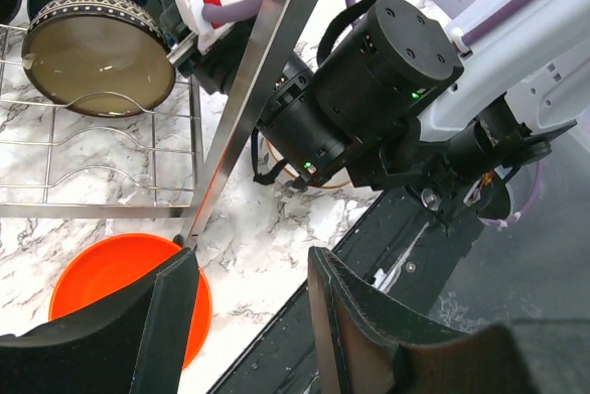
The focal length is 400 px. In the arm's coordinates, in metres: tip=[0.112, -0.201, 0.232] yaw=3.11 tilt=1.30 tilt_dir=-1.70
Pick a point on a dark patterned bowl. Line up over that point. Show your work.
Dark patterned bowl: at (94, 49)
Going straight down, the gripper lands at: (179, 323)
Offset right in the image ≈ -0.096 m
Offset up in the image ≈ 0.203 m
Image right, in the arm's axes = (cos(yaw), sin(yaw)) = (cos(3.11), sin(3.11)) = (-1.000, 0.032)
Image up, in the arm's axes = (-sin(yaw), cos(yaw)) = (-0.032, -1.000)
Move = offset right × image right + offset up × image up = -0.096 × (-1.000, 0.032) + 0.203 × (-0.032, -1.000) = (0.090, -0.206) m
Target = tip + move = (0.112, -0.201) + (0.090, -0.206) = (0.202, -0.407) m
Distance to move = √(0.090² + (-0.206)²) = 0.225 m
Already lined up (within 0.02 m)? 0.225 ≥ 0.02, so no
